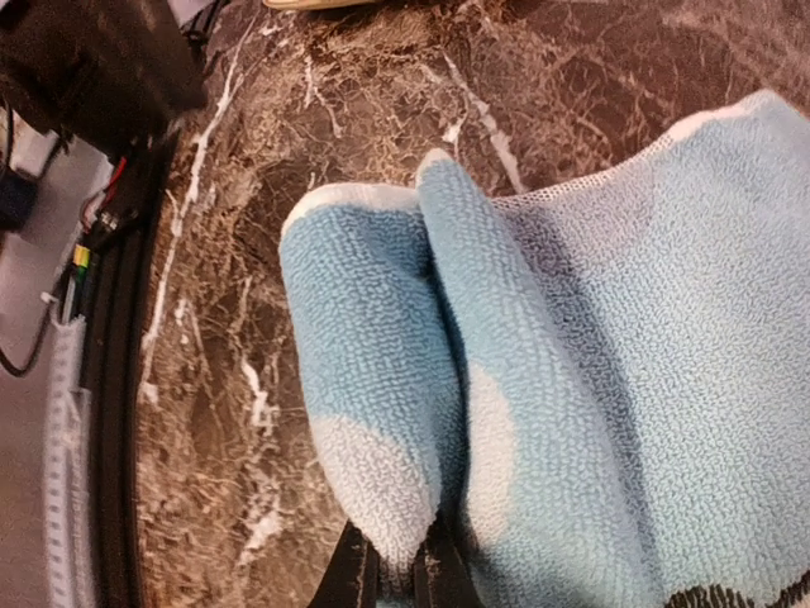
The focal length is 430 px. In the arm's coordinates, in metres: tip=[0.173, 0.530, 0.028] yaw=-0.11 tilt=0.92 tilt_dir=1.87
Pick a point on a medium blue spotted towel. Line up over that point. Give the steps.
Medium blue spotted towel: pixel (570, 364)
Where the gripper would land: (425, 517)
Gap right in the picture: about 0.044 m
Gap up in the picture: about 0.032 m
Picture right, in the arm's axes = (cos(yaw), sin(yaw)) = (cos(-0.11), sin(-0.11)) = (0.994, -0.110)
Picture up, in the arm's axes = (-sin(yaw), cos(yaw)) = (0.110, 0.994)
Move = gap right * picture right + gap up * picture up = 0.044 * (0.994, -0.110) + 0.032 * (0.110, 0.994) = (0.047, 0.027) m
New position = tip + move = (0.173, 0.530) + (0.047, 0.027) = (0.220, 0.557) m
Distance to move = sqrt(0.047^2 + 0.027^2) = 0.054 m
Already lined up (within 0.02 m)? 0.054 >= 0.02, so no
